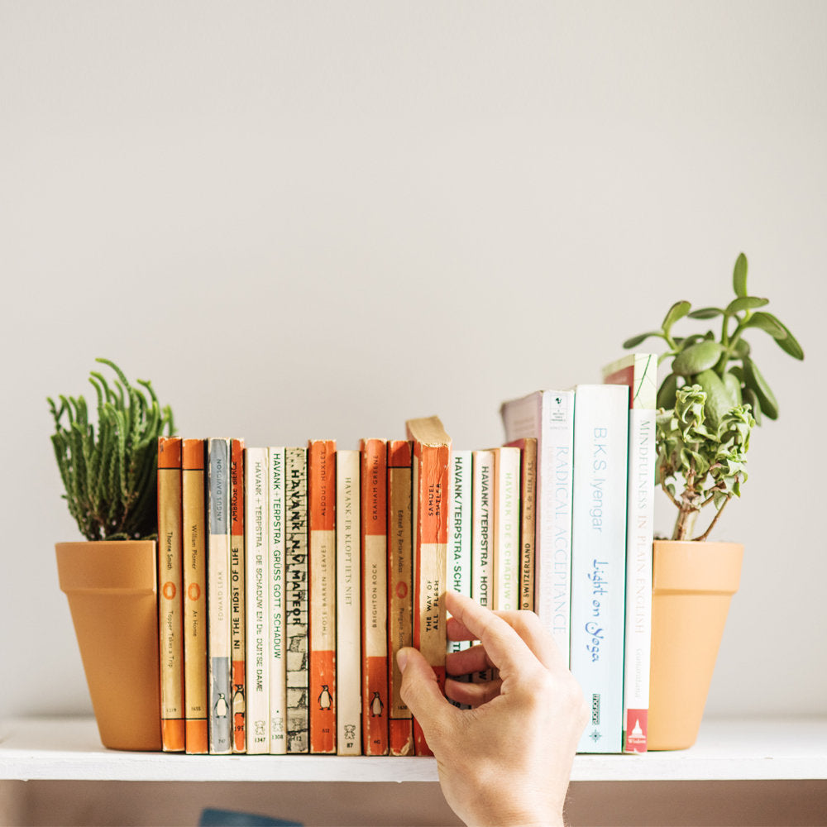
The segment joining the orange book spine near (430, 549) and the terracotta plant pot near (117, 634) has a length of 18.7cm.
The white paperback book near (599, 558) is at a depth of 64.7cm.
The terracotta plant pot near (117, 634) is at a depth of 64.3cm.
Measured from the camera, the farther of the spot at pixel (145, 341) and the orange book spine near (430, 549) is the spot at pixel (145, 341).
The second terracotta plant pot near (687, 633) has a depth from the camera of 65.6cm.
